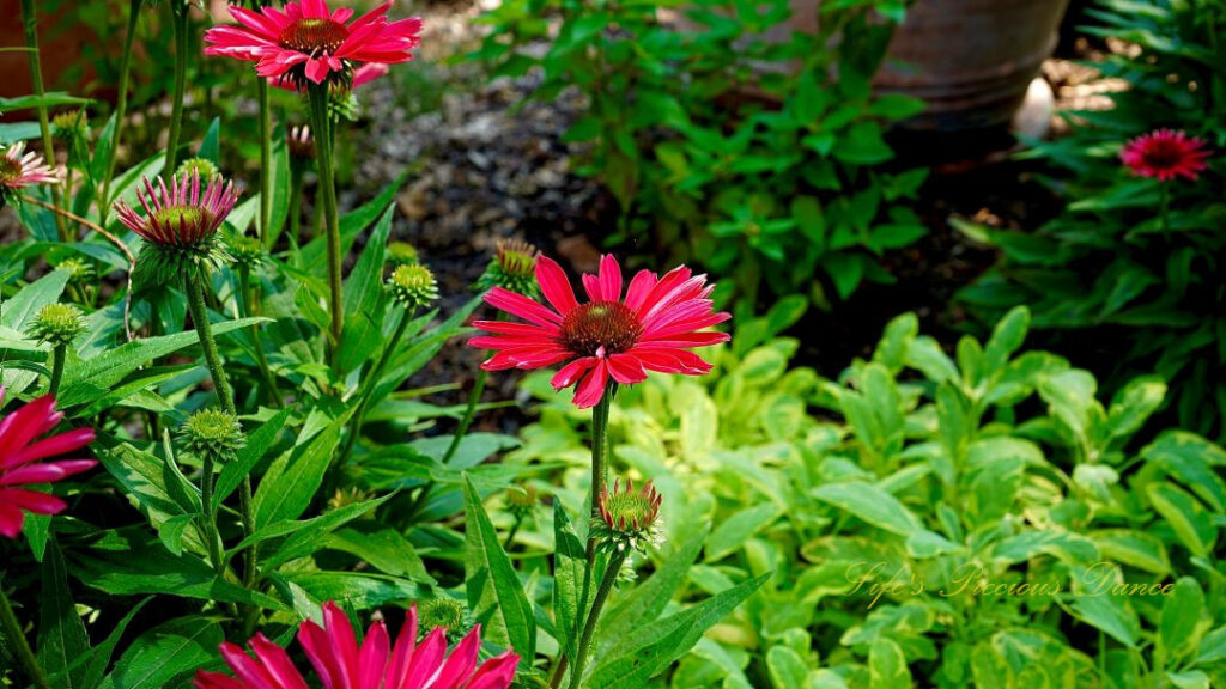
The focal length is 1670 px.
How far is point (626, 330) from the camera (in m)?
0.586
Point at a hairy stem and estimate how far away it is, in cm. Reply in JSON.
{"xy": [328, 207], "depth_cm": 64.8}
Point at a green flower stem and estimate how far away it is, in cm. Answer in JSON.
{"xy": [220, 397], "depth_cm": 61.1}
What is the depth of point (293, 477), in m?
0.651
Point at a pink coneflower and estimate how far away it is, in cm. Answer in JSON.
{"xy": [364, 659], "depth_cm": 50.4}
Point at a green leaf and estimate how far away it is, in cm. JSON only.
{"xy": [129, 361], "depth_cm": 59.7}
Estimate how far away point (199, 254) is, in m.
0.579
